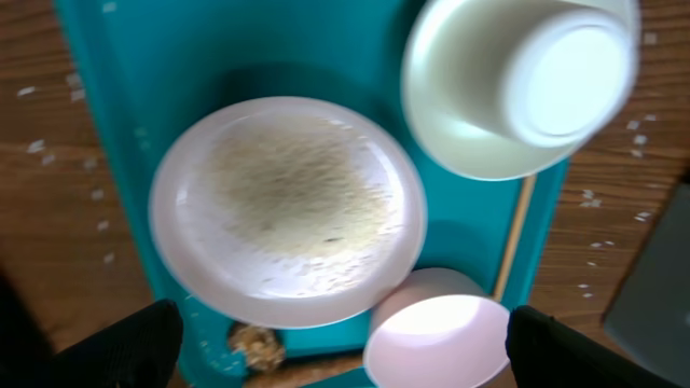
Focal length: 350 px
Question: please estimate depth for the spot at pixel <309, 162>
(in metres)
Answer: The camera is 0.232 metres from the spot at pixel <309, 162>.

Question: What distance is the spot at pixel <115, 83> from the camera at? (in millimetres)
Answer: It's 210 millimetres away.

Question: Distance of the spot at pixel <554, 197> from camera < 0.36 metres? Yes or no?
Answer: Yes

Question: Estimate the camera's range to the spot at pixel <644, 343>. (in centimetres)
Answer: Maybe 30.4 centimetres.

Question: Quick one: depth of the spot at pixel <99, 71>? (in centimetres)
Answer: The depth is 20.1 centimetres.

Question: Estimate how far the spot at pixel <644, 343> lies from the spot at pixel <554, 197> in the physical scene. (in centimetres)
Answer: Best guess: 17.5 centimetres.

